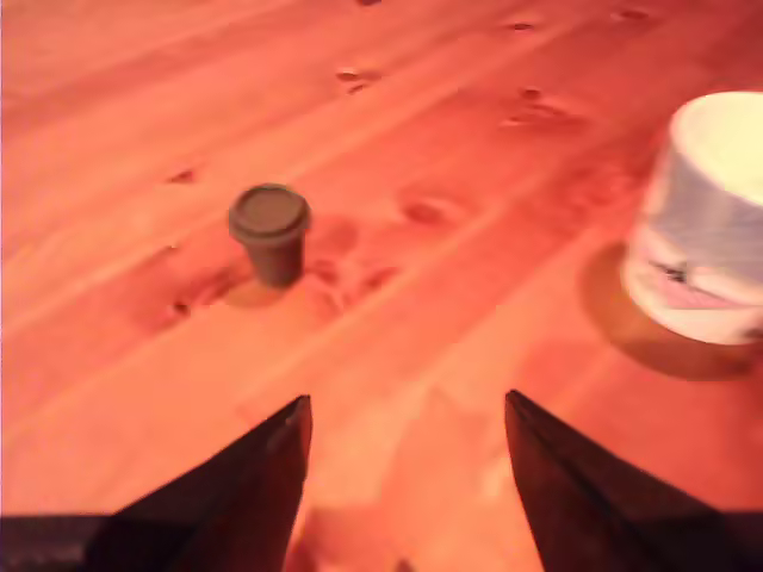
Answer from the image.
Let me know whether the small dark brown coffee capsule exceeds 6 centimetres in width.
No

What would the small dark brown coffee capsule measure tip to tip? Reply in plain English.
In real life, the small dark brown coffee capsule is about 5 centimetres long.

depth from camera for the coffee cup
Reply in plain English.
From the viewpoint of this photo, the coffee cup is 20 centimetres away.

If I'm looking through this camera, how far away is the small dark brown coffee capsule? Reply in plain English.
The small dark brown coffee capsule sits 23 centimetres from the camera.

